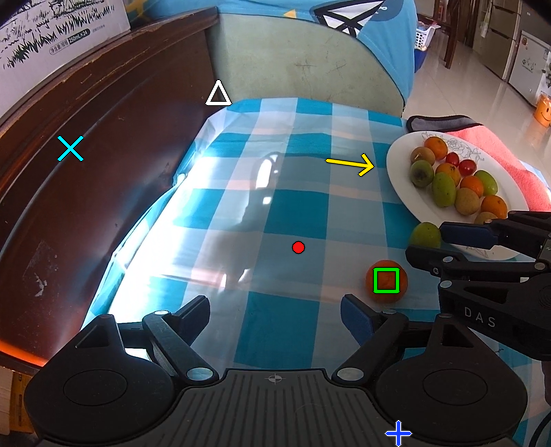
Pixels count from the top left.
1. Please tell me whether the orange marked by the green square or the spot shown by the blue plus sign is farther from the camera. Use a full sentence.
In this photo, of the orange marked by the green square and the spot shown by the blue plus sign, the more distant one is the orange marked by the green square.
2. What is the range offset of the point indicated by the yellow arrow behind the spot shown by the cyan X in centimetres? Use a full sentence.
Depth-wise, the point indicated by the yellow arrow exceeds the spot shown by the cyan X by 14 cm.
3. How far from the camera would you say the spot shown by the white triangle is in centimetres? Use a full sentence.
From the lens, the spot shown by the white triangle is about 38 cm away.
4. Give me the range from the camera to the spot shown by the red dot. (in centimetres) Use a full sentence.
The image puts the spot shown by the red dot at a depth of 22 cm.
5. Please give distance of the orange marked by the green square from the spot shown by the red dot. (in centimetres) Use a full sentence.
The spot shown by the red dot lies at a distance from the orange marked by the green square of about 8 cm.
